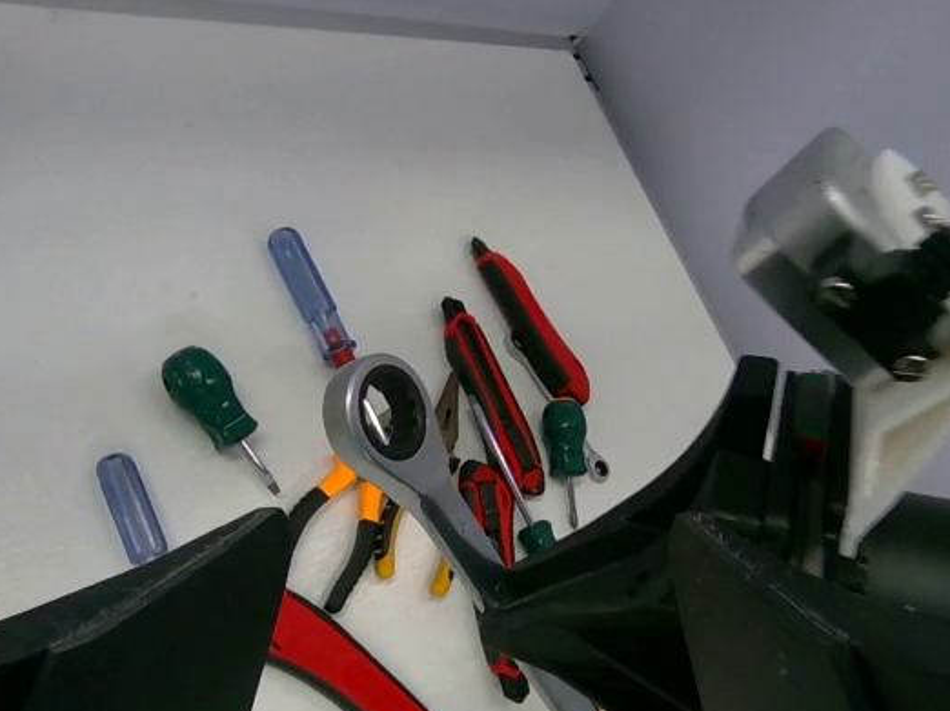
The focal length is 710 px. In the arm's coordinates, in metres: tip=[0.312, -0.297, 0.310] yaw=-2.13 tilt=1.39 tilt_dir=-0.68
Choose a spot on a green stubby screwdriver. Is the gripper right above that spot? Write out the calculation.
Green stubby screwdriver: at (197, 382)
Spot straight below the gripper: (197, 688)
Gap right in the picture: about -0.036 m
Gap up in the picture: about 0.154 m
Picture right, in the arm's axes = (cos(yaw), sin(yaw)) = (cos(-2.13), sin(-2.13)) = (-0.531, -0.848)
Picture up, in the arm's axes = (-sin(yaw), cos(yaw)) = (0.848, -0.531)
Move = gap right * picture right + gap up * picture up = -0.036 * (-0.531, -0.848) + 0.154 * (0.848, -0.531) = (0.150, -0.051) m
Target = tip + move = (0.312, -0.297) + (0.150, -0.051) = (0.462, -0.348) m
Distance to move = sqrt(0.150^2 + (-0.051)^2) = 0.158 m
Lined up (within 0.02 m)? 0.158 >= 0.02, so no
